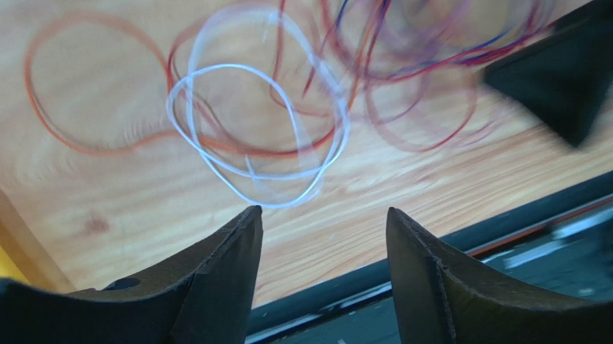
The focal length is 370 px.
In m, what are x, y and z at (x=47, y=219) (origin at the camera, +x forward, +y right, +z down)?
(0.272, -0.187, 0.034)

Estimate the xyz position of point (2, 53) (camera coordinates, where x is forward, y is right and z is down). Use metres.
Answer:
(0.239, -0.192, -0.075)

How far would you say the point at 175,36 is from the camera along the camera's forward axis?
248mm

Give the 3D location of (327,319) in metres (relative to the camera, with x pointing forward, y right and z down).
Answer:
(0.330, 0.019, 0.134)

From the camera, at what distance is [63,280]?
287 millimetres

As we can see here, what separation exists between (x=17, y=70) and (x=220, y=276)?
0.24 meters

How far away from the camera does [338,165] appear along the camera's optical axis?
11.33 inches

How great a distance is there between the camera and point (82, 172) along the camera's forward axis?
0.871 feet

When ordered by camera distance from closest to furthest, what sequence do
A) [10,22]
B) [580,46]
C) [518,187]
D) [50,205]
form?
1. [580,46]
2. [10,22]
3. [50,205]
4. [518,187]

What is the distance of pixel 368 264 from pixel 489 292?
0.26 metres

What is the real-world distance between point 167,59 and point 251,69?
5.6 centimetres

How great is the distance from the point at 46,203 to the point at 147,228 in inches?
2.74

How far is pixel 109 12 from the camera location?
239 mm

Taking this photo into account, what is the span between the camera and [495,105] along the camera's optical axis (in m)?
0.29

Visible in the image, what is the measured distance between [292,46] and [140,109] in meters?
0.12

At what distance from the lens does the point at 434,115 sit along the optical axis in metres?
0.28

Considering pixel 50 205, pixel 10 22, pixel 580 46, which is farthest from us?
pixel 50 205

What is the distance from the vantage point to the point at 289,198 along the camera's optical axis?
0.29 m

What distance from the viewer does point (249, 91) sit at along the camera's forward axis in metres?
0.26

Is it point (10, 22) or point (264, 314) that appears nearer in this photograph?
point (10, 22)

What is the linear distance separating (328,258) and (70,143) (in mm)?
211

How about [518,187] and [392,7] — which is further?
[518,187]

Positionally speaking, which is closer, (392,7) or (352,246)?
(392,7)
